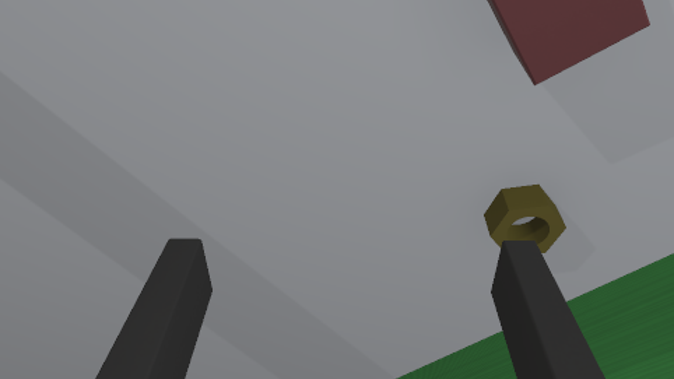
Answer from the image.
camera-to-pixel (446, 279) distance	11 in
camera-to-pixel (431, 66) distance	8 in
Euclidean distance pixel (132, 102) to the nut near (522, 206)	7 in
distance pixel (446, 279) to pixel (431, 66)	5 in
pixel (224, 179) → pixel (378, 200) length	3 in
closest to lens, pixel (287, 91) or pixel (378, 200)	pixel (287, 91)
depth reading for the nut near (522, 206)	9 in
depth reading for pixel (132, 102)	9 in
